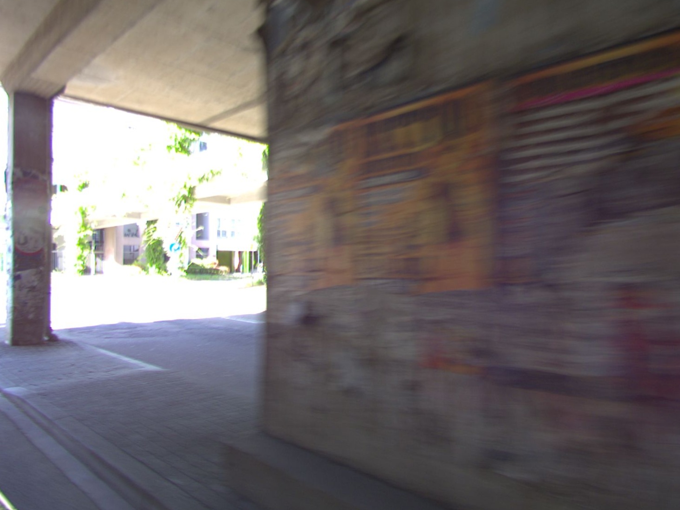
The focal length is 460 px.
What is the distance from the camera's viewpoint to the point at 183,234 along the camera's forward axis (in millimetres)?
22880

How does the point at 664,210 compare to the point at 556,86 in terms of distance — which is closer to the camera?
the point at 664,210

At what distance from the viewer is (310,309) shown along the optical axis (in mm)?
14394

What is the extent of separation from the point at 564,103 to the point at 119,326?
38.6 ft

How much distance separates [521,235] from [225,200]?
86.9ft

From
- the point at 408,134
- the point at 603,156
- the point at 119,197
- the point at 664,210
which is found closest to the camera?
the point at 664,210

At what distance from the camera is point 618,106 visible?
1.61m

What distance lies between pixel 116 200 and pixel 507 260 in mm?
30690

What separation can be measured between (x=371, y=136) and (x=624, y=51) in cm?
112

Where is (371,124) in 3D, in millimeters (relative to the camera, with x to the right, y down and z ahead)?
(163, -656, 2401)

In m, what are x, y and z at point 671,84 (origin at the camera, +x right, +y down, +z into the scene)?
(1.07, -0.54, 1.48)

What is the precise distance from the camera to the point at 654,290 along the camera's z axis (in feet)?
5.03

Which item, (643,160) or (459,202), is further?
(459,202)

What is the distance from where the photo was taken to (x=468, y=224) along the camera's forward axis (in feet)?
6.59

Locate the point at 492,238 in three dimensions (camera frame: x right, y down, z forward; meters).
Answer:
(0.64, -0.07, 1.93)

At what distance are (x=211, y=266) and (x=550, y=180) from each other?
48328 millimetres

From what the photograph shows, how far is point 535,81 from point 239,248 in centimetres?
5015

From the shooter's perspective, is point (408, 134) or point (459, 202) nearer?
point (459, 202)

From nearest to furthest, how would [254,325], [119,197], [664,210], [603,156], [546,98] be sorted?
1. [664,210]
2. [603,156]
3. [546,98]
4. [254,325]
5. [119,197]

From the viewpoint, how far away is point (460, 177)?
1.97m

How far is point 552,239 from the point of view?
5.78 feet

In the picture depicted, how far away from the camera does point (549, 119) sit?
176 centimetres

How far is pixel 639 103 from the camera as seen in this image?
5.11 feet
